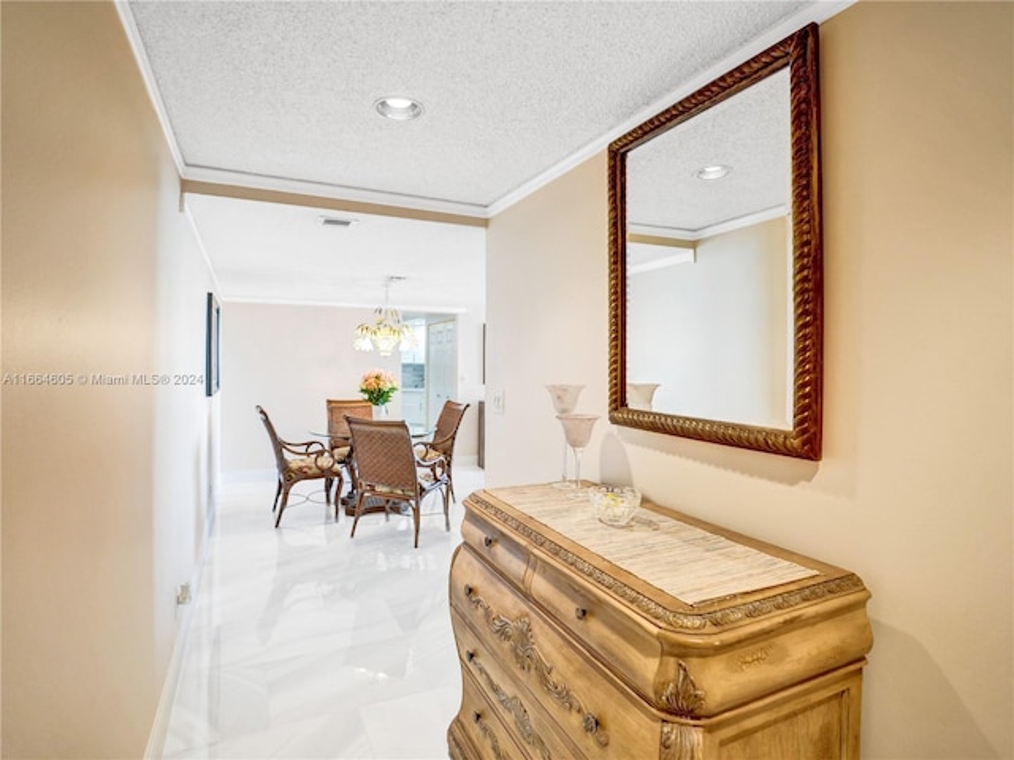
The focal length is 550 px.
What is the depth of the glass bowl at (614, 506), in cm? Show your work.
Endpoints: (589, 500), (641, 500)
Actual size ≈ 14.4 cm
Size in pixels = 641 - 589 = 52 px
Depth = focal length · actual size / size in pixels = 550 · 14.4 / 52 = 152.3 cm
